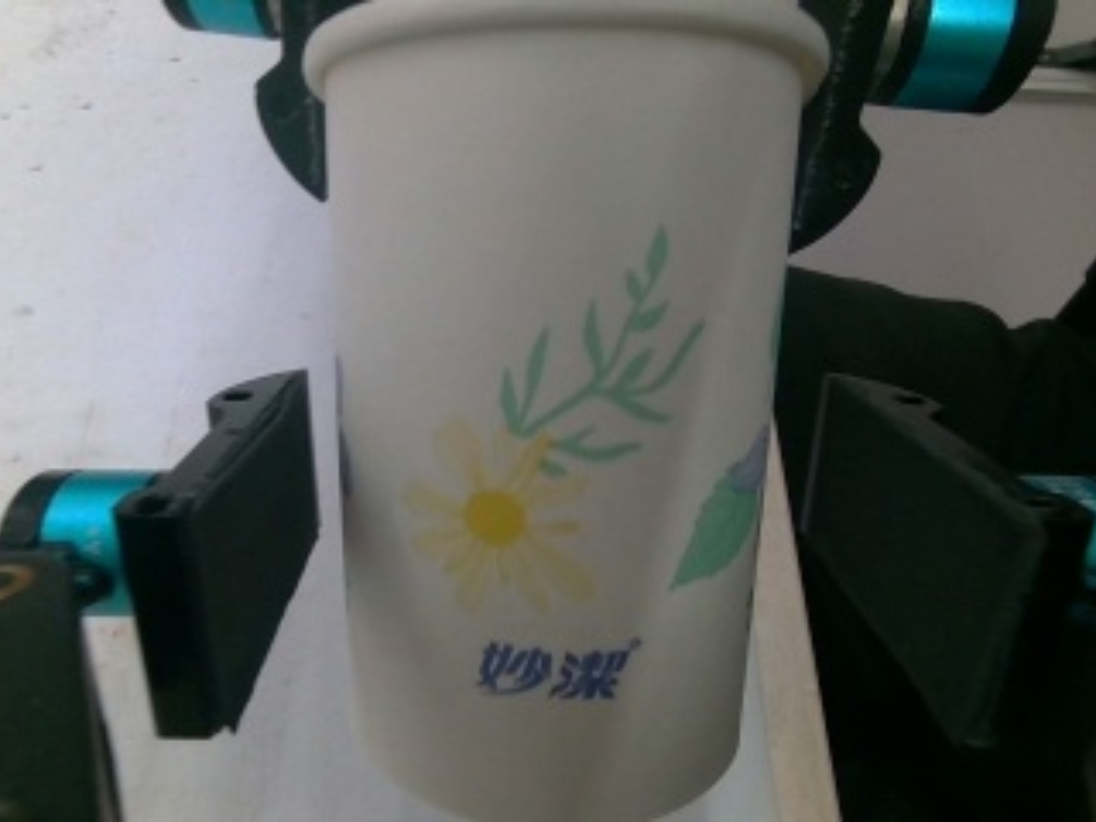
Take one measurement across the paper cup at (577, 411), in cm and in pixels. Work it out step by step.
Physical size: about 4.2 cm
Opposite edges: (344, 411), (768, 411)
Apparent size = 768 - 344 = 424 px
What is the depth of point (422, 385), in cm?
6.6
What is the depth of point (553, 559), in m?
0.072
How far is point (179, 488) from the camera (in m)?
0.070
